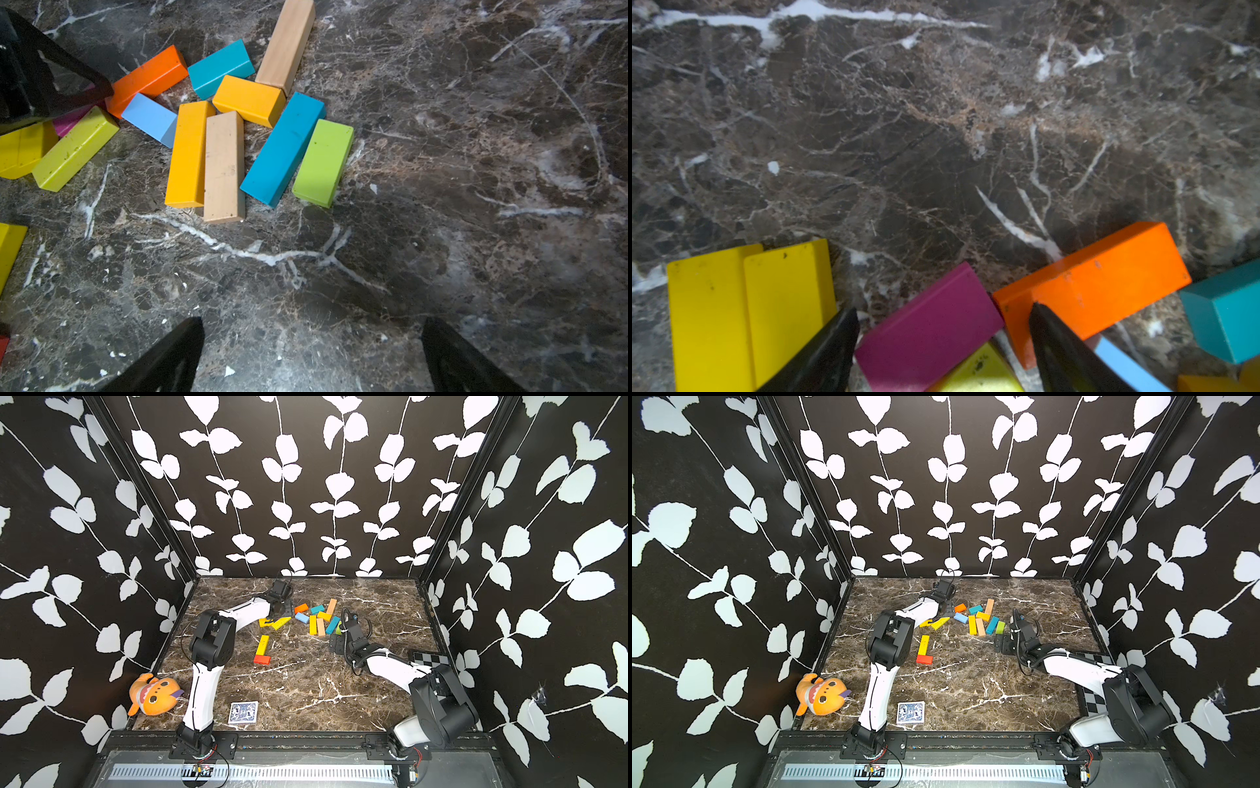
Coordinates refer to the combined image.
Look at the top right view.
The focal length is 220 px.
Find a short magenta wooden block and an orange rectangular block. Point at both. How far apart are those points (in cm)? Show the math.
Short magenta wooden block: at (926, 329), depth ≈ 9.5 cm
Orange rectangular block: at (1096, 280), depth ≈ 10.0 cm
Gap in the image plane ≈ 7.9 cm
Depth gap = 10.0 − 9.5 = 0.5 cm
Straight-line distance = √(gap in the image plane² + depth gap²) = √(7.9² + 0.5²) = 7.9 cm
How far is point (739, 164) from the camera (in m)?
0.110
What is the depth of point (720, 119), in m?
0.112
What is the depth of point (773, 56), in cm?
11.7
